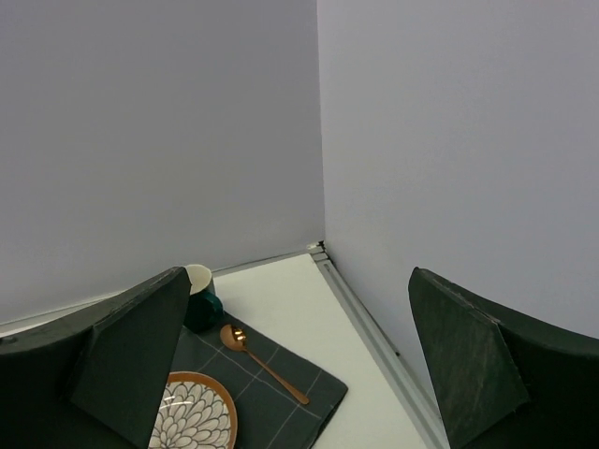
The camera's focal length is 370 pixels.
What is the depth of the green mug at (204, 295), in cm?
68.7
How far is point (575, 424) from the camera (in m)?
0.061
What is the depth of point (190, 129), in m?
0.682
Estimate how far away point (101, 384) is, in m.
0.086
